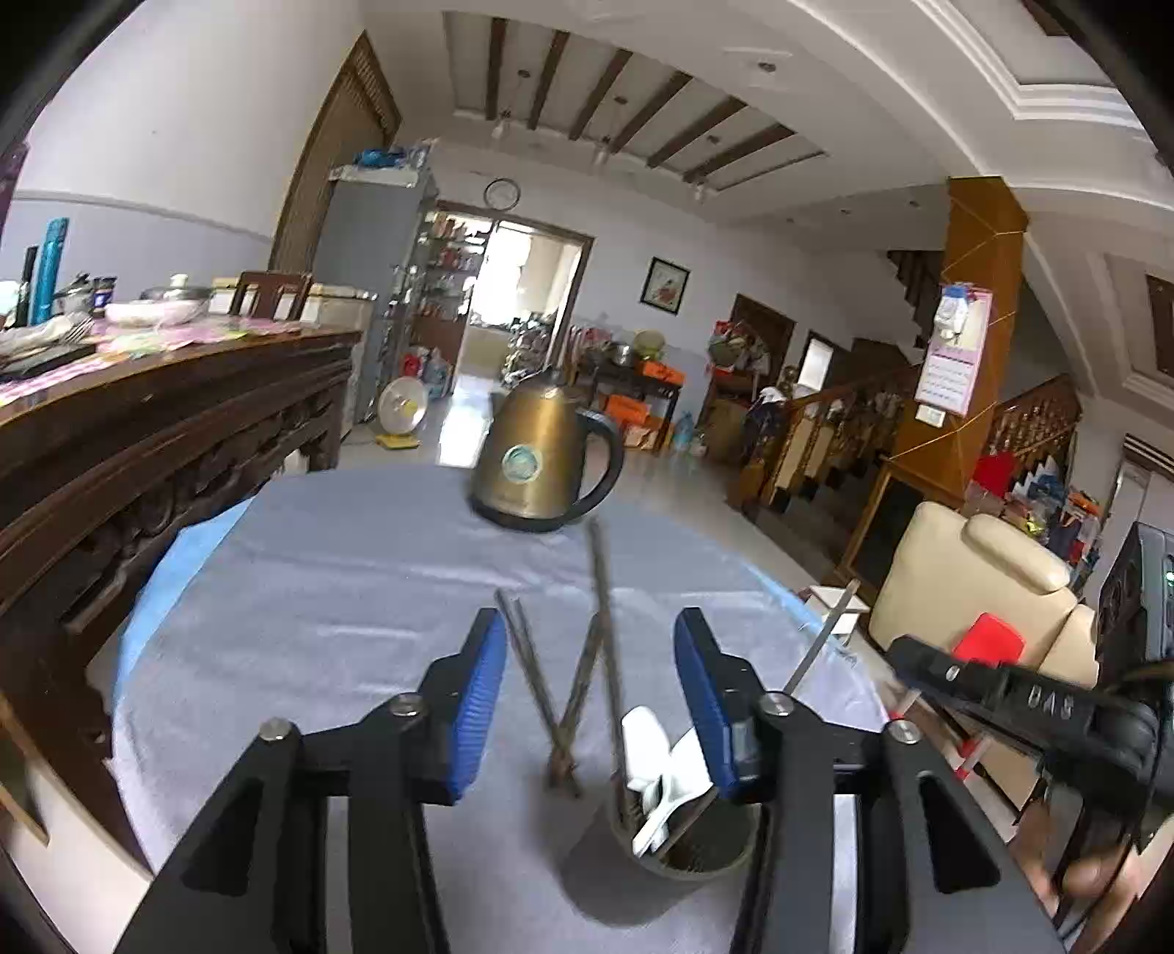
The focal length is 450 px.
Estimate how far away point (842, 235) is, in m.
3.468
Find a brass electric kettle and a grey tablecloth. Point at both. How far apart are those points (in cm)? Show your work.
Brass electric kettle: pixel (540, 459), depth ~ 61.6 cm
Grey tablecloth: pixel (331, 588), depth ~ 39.0 cm
Gap in the image plane ~ 23.9 cm
Depth gap = 61.6 - 39.0 = 22.6 cm
Distance = sqrt(gap in the image plane**2 + depth gap**2) = sqrt(23.9**2 + 22.6**2) = 32.9 cm
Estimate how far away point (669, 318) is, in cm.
463.3
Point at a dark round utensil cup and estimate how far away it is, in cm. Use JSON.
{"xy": [687, 845], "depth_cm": 18.8}
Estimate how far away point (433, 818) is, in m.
0.219
